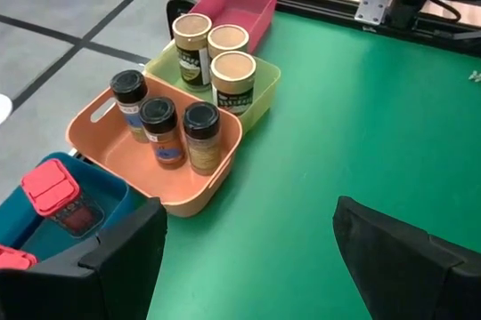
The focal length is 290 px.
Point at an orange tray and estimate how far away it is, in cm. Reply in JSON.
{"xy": [100, 138], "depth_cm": 42.0}
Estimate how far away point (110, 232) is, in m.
0.08
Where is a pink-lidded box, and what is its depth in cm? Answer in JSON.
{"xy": [62, 204], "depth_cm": 31.2}
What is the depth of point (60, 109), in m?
1.66
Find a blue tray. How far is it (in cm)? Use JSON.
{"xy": [15, 228], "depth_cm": 34.9}
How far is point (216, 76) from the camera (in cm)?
36.7
